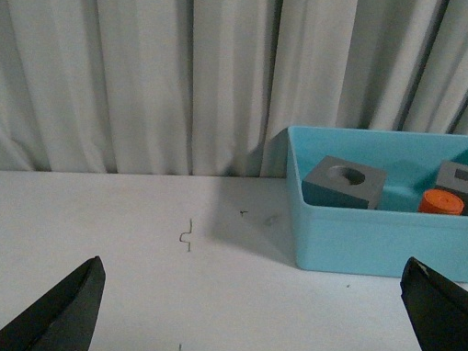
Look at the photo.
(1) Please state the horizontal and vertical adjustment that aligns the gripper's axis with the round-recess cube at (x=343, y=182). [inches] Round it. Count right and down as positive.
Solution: 7, 7
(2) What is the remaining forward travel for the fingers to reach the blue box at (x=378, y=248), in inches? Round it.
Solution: 10
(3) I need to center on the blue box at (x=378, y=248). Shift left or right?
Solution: right
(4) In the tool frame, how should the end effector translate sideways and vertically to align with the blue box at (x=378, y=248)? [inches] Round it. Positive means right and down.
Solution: 7, 8
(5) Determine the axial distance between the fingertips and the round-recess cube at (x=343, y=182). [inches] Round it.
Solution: 14
